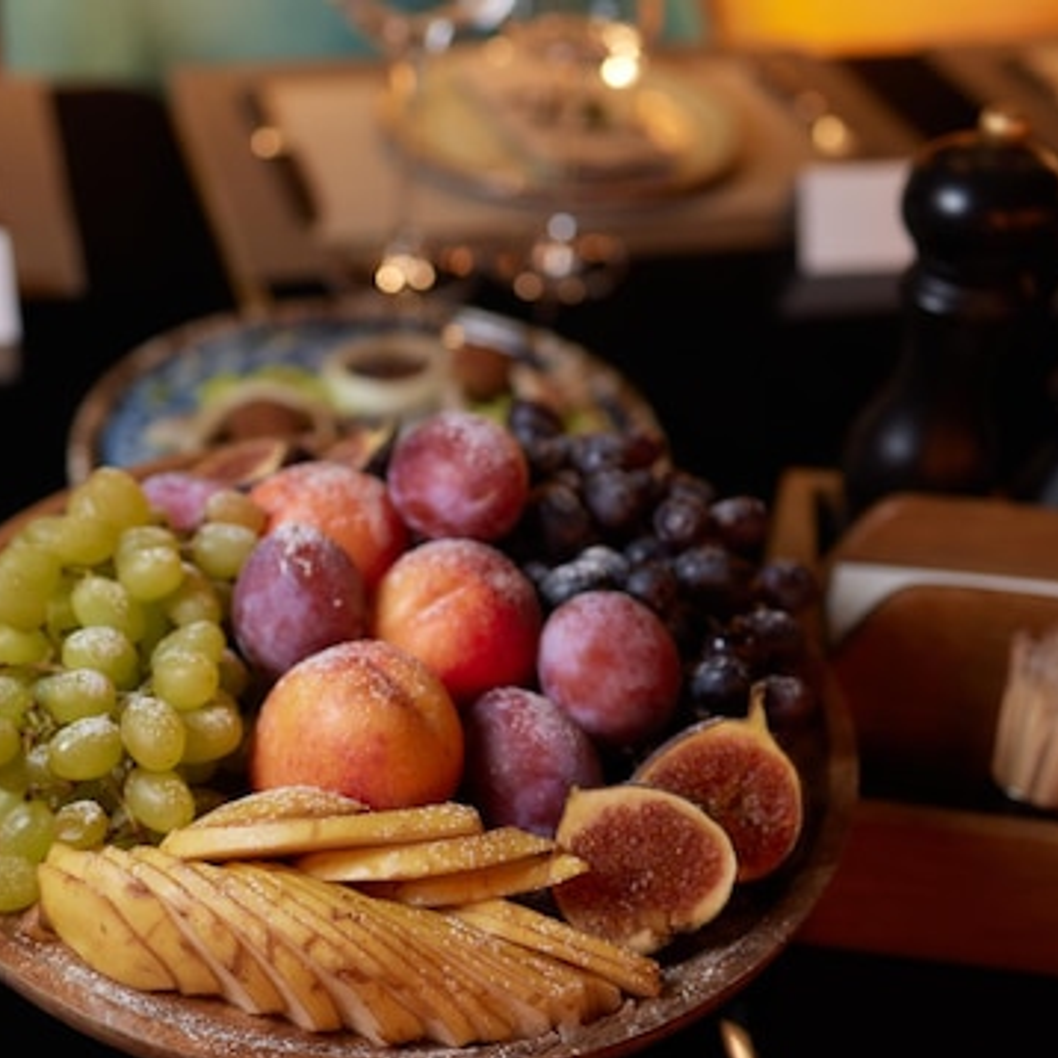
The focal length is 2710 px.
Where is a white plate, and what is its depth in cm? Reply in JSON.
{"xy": [551, 184], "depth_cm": 160.9}
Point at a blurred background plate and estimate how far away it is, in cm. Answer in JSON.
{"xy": [305, 347], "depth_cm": 146.3}
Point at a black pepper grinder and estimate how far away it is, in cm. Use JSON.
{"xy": [961, 308], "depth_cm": 114.3}
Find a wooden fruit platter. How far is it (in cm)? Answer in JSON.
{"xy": [270, 1038], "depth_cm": 89.4}
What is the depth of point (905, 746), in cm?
113.4
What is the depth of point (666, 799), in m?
0.932
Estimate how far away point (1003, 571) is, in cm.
110.5
